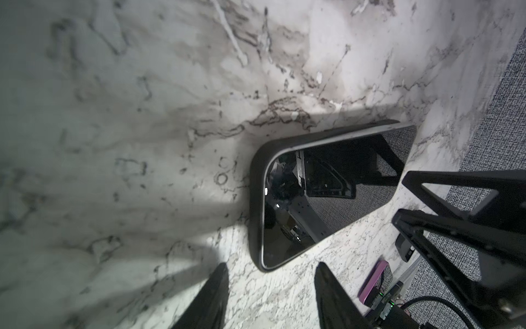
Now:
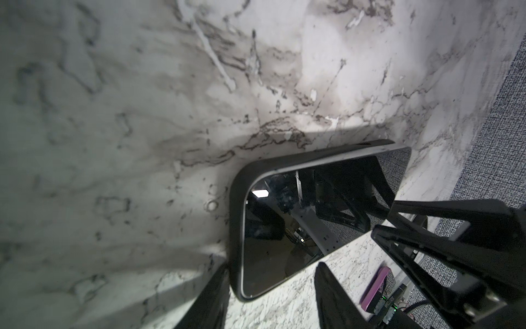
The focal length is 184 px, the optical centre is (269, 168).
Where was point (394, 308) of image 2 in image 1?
[390, 304]
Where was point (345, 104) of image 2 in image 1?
[349, 90]
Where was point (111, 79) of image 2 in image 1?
[135, 43]
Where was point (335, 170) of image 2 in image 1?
[338, 152]
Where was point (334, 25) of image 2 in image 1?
[340, 10]
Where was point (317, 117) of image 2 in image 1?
[322, 100]
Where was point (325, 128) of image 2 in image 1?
[329, 112]
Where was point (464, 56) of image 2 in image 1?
[462, 53]
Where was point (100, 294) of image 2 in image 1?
[115, 255]
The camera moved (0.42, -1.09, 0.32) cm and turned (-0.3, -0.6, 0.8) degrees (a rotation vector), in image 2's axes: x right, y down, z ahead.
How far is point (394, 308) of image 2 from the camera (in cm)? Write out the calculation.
Match in image 1: (390, 304)
Lens distortion: small, but non-square pixels can throw off triangulation
Estimated depth ≈ 39.7 cm
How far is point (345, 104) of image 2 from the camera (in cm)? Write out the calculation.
Match in image 1: (349, 90)
Lens distortion: small
Without the rotation = (349, 90) rotated by (0.3, 0.6, -0.8) degrees = (350, 87)
Shift in y = 87 − 104 = -17 px
Pixels from centre = 87 − 168 = -81 px
Depth = (focal length × move down − pixels from centre × move ahead) / shift = (184 × (-1.09) − (-81) × 0.32) / (-17) = (-200.56 − (-25.92)) / (-17) = -174.64 / (-17) = 10.3 cm
